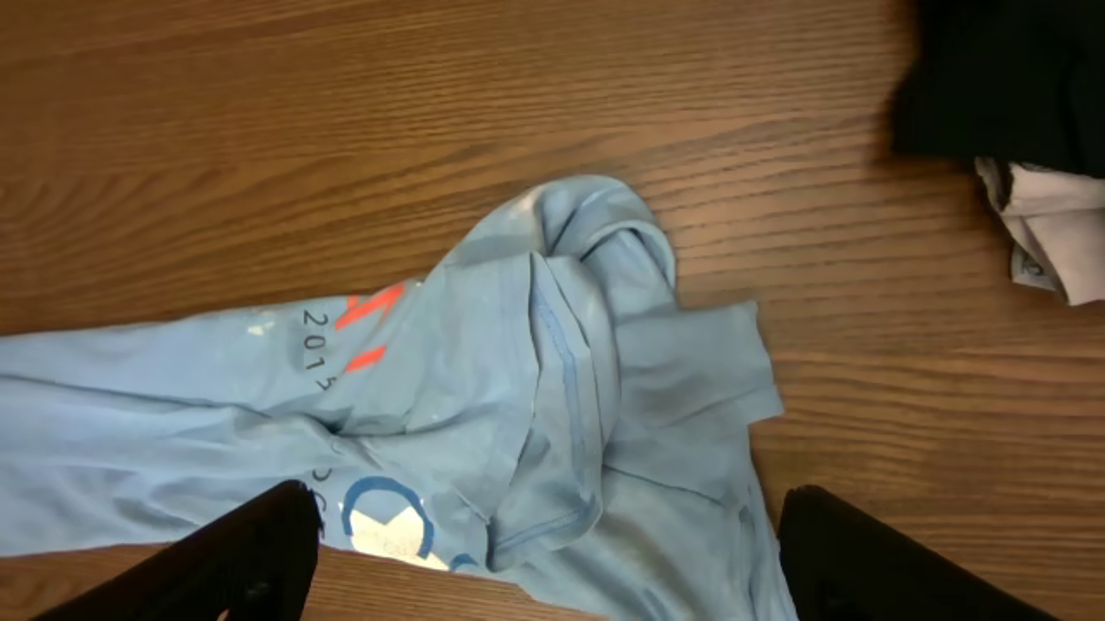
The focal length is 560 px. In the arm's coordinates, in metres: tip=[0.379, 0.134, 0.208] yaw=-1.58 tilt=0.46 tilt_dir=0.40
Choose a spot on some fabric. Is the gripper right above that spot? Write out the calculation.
Fabric: pixel (505, 411)
Going straight down, the gripper lands at: (625, 373)
Offset right in the image ~ -0.062 m
Offset up in the image ~ -0.022 m
Image right, in the arm's axes = (cos(yaw), sin(yaw)) = (cos(-1.58), sin(-1.58)) = (-0.009, -1.000)
Image up, in the arm's axes = (-sin(yaw), cos(yaw)) = (1.000, -0.009)
Move = offset right * image right + offset up * image up = -0.062 * (-0.009, -1.000) + (-0.022) * (1.000, -0.009) = (-0.021, 0.062) m
Target = tip + move = (0.379, 0.134) + (-0.021, 0.062) = (0.358, 0.196) m
Distance to move = sqrt((-0.021)**2 + 0.062**2) = 0.065 m
Lined up (within 0.02 m)? 0.065 >= 0.02, so no
